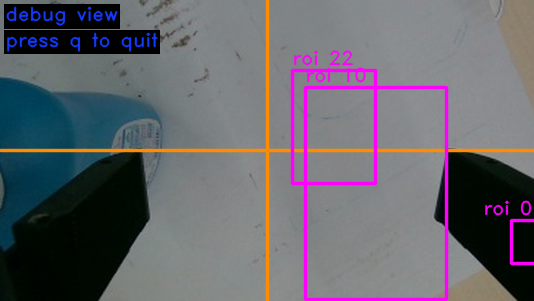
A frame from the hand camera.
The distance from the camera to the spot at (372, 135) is 285 millimeters.
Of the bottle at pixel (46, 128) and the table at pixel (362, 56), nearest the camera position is the bottle.
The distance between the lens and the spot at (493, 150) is 297 millimeters.
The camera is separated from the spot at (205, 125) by 269 millimeters.
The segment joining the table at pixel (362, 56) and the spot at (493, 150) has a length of 152 millimeters.
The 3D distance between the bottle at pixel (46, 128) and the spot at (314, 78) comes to 212 millimeters.
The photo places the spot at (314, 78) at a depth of 276 millimeters.
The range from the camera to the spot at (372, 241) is 291 millimeters.
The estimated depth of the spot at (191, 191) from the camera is 273 millimeters.
